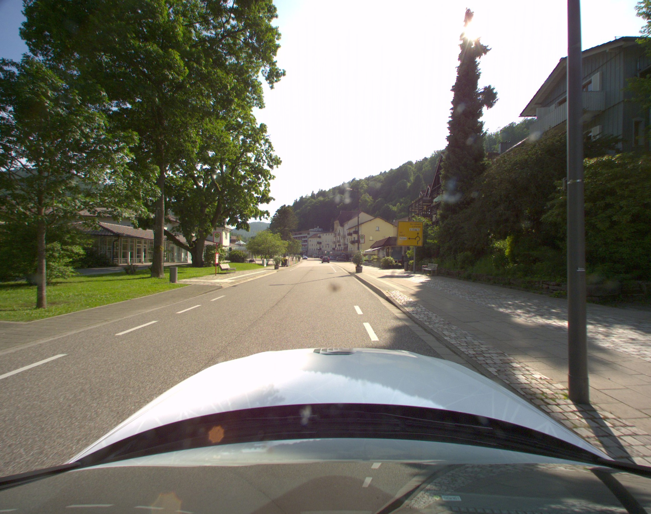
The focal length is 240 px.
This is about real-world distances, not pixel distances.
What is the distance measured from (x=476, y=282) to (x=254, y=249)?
3486cm

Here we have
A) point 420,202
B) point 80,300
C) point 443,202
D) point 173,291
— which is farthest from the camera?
point 420,202

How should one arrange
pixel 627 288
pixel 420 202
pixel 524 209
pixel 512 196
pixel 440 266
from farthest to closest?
pixel 420 202
pixel 440 266
pixel 524 209
pixel 512 196
pixel 627 288

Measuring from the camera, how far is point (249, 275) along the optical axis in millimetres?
18274

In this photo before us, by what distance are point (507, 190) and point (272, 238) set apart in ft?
118

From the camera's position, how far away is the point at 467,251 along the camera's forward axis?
15.2m

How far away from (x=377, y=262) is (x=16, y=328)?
31091mm

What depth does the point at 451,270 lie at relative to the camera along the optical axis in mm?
15812

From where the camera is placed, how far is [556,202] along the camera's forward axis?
894 cm

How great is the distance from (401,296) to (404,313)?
221cm

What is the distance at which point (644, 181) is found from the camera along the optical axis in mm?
7338

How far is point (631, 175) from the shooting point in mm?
7519

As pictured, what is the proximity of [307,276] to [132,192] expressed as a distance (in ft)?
42.1

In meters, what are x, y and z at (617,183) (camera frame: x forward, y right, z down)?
(7.63, 9.00, -2.22)

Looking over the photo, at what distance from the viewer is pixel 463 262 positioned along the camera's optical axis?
50.3 ft

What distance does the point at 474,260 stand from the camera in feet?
53.4

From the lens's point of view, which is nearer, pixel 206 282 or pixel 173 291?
pixel 173 291

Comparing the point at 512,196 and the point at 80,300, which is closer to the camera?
the point at 80,300

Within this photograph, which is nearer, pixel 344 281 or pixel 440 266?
pixel 344 281

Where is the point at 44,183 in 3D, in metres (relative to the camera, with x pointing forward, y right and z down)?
(6.51, -7.65, -1.91)

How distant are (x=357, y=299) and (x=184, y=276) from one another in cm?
1228

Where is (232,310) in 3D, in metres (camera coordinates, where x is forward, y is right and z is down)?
(7.06, -2.83, 1.57)

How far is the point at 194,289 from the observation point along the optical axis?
11046mm
